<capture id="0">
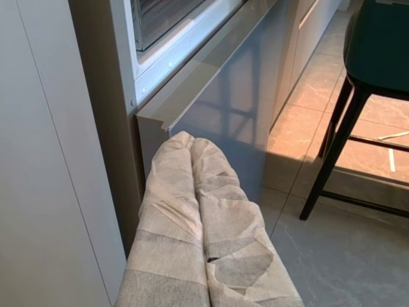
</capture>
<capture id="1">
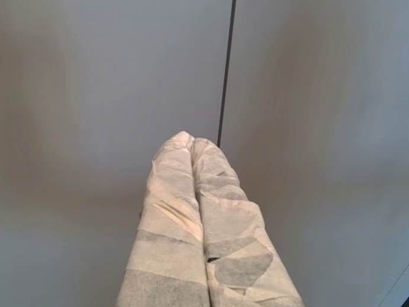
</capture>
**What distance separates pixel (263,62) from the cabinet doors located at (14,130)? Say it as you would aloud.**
thirty-five centimetres

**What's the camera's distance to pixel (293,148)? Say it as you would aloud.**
sixty-two centimetres

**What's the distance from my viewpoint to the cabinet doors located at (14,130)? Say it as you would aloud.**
fifty-one centimetres

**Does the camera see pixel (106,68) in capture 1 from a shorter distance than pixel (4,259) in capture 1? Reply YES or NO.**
YES

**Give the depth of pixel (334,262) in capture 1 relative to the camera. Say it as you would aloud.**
eighty-seven centimetres

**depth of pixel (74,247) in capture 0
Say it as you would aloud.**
fifty-two centimetres

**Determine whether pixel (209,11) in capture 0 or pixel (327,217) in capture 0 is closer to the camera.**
pixel (209,11) in capture 0

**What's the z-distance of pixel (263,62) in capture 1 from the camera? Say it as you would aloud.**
fifty-two centimetres

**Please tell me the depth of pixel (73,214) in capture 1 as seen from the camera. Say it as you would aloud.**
sixty-four centimetres

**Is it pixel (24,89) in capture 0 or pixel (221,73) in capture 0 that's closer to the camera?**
pixel (24,89) in capture 0

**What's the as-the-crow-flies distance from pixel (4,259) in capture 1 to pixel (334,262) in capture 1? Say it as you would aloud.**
sixty-nine centimetres

